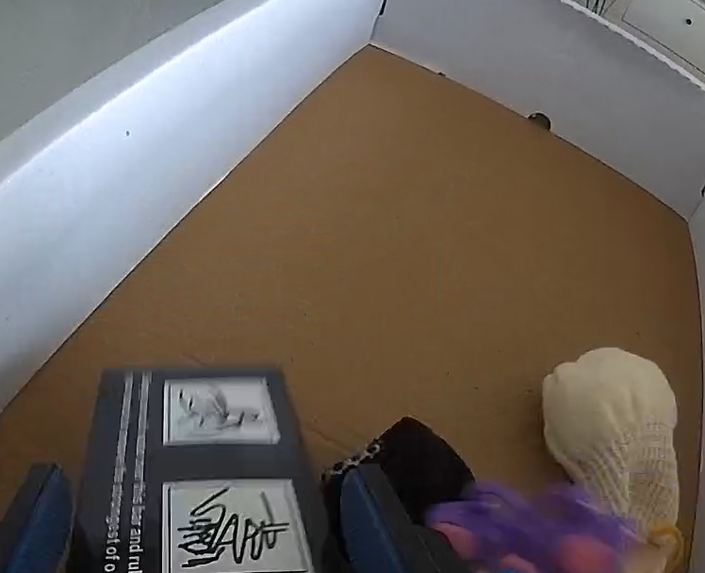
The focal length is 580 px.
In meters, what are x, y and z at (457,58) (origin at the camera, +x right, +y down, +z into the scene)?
(0.086, -0.168, 0.410)

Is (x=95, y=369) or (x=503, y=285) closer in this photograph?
(x=95, y=369)

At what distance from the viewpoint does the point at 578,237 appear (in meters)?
0.339

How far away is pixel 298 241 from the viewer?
270 millimetres

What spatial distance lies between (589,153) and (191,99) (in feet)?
1.050

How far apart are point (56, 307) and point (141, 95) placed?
0.080 meters

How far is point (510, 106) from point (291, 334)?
0.281 m

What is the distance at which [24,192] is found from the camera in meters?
0.139

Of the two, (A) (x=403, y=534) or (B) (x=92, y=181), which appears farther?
(B) (x=92, y=181)

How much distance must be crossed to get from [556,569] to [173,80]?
19.0 centimetres

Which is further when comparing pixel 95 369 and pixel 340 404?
pixel 340 404

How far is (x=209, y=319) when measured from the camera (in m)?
0.229

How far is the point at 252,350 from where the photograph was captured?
0.742 ft

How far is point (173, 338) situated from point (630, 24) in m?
2.910

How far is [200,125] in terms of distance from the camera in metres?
0.227

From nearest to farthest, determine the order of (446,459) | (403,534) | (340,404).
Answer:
(403,534) < (446,459) < (340,404)

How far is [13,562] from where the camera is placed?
6.9cm

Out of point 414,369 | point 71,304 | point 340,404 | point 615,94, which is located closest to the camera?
point 71,304

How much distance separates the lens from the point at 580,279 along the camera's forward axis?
0.315 m

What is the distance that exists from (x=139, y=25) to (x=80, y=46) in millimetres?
199

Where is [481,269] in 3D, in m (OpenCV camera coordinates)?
(0.066, -0.009, 0.294)

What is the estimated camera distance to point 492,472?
0.731 ft

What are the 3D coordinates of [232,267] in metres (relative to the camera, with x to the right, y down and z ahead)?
(-0.052, -0.008, 0.249)
